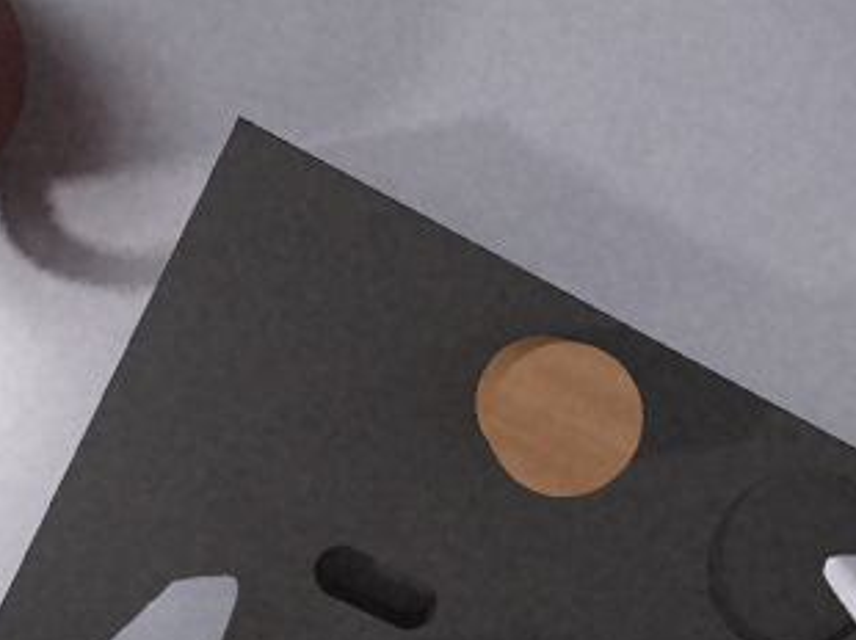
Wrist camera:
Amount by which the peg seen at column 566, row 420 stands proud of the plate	0.03 meters
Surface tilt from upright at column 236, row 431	90 degrees
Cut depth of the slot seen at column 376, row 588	0.01 meters
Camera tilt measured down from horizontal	88 degrees
